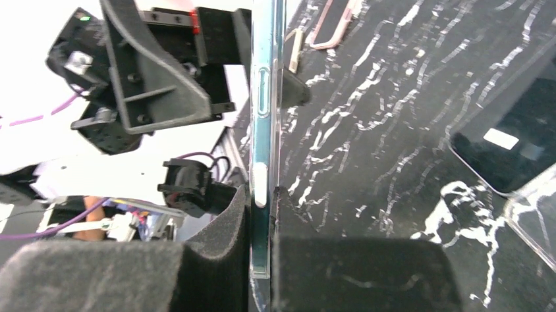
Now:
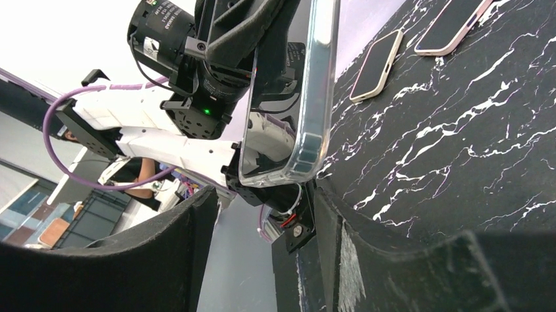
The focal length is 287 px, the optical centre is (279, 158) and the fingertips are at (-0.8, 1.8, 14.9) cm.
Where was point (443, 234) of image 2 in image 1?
[350, 201]
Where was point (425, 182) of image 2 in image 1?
[333, 160]
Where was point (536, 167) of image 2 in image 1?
[402, 129]
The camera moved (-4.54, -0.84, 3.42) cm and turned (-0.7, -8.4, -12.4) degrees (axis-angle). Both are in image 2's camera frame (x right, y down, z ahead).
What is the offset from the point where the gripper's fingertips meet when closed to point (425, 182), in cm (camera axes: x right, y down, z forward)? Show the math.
In image 1: (333, 160)
Lens distortion: small
Corrected for the turn = (333, 160) rotated by (0.7, 8.4, 12.4) degrees = (376, 173)
Shift in x = 376 - 425 = -49 px
Pixels from centre = 376 - 279 = 97 px
Depth = (focal length × move right - pixels from centre × move ahead) / shift = (287 × (-4.54) - 97 × 3.42) / (-49) = (-1302.98 - 331.74) / (-49) = -1634.72 / (-49) = 33.4 cm
Right of the camera ≈ 17.2 cm
Down from the camera ≈ 2.8 cm
From the fingertips = (right, down, depth) - fingertips = (17.2, 2.8, 33.4) - (-0.8, 1.8, 14.9) = (18.0, 1.0, 18.5) cm
Between the fingers? no
